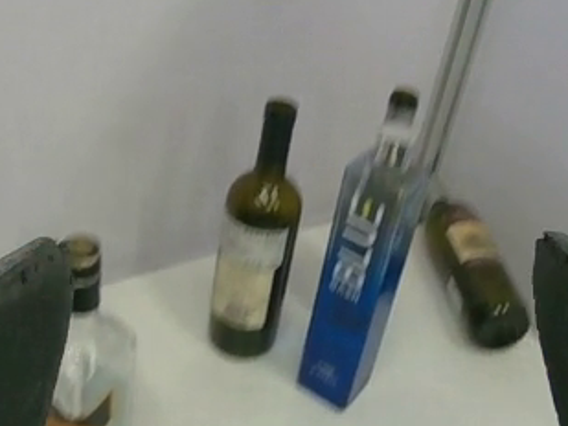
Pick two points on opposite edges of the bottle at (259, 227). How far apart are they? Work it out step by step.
Physical size ≈ 6.8 cm
Endpoints: (224, 222), (295, 233)
Apparent size = √((295 − 224)² + (233 − 222)²) = 72 px
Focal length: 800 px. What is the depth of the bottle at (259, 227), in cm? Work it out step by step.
Depth = focal length × physical size / apparent size = 800 × 6.8 / 72 = 75.6 cm
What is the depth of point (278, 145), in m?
0.721
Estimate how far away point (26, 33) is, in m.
0.711
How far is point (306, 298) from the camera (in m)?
0.932
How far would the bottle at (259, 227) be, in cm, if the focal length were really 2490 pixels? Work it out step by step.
Depth = focal length × physical size / apparent size = 2490 × 6.8 / 72 = 235.2 cm
